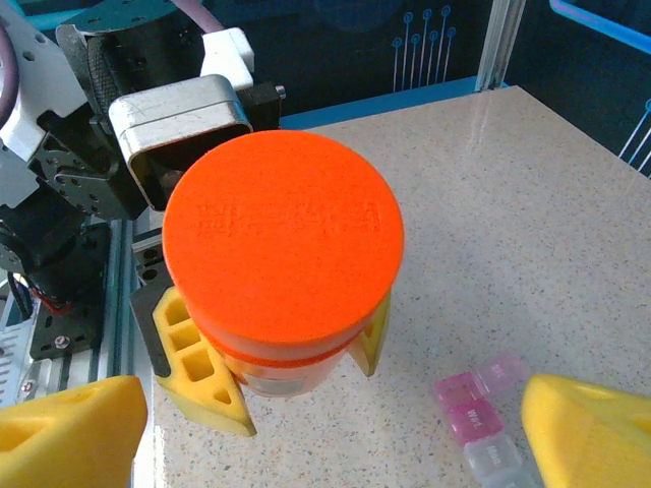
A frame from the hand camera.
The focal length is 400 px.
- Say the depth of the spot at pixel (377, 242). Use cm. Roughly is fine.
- Approximately 8 centimetres.
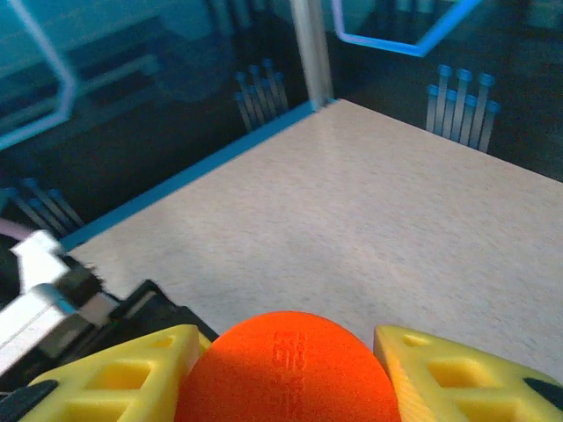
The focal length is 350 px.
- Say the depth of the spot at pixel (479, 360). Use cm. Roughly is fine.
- Approximately 7 centimetres.
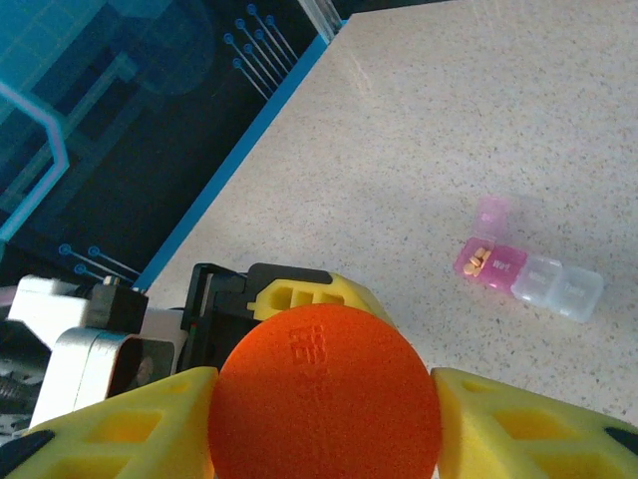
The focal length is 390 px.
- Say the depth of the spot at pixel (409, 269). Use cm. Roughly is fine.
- Approximately 42 centimetres.
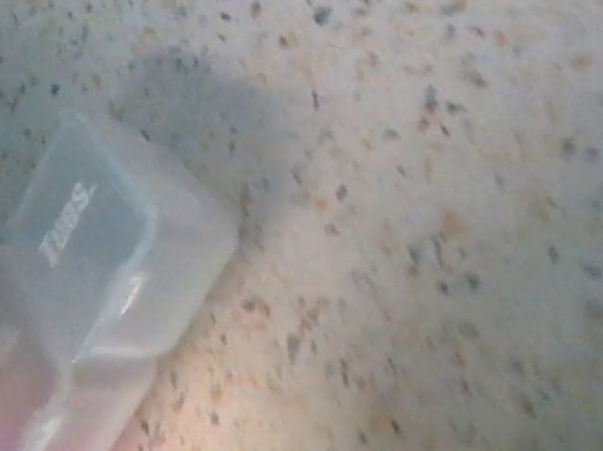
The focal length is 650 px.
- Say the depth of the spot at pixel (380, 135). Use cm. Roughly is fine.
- Approximately 11 centimetres.
